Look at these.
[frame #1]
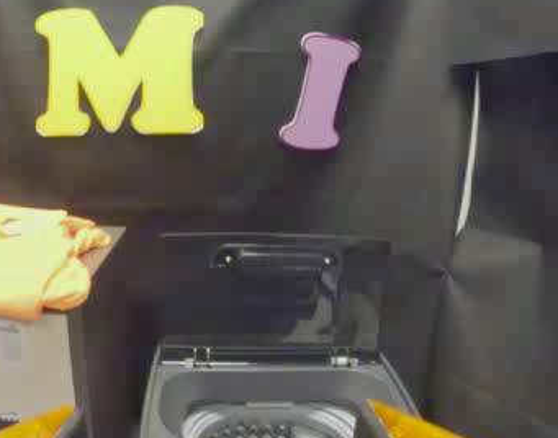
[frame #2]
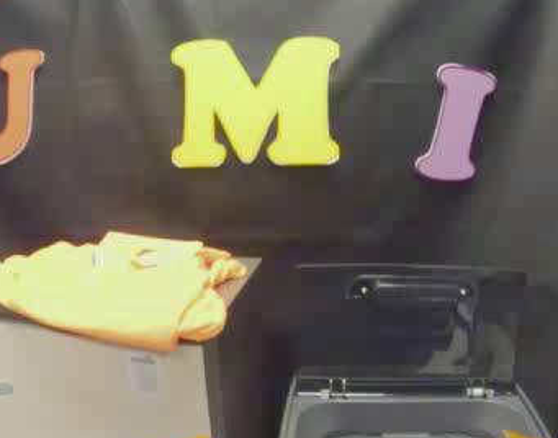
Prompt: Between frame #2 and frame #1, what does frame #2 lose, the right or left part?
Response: right

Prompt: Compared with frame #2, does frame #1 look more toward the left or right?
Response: right

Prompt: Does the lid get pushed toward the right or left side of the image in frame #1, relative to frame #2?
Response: left

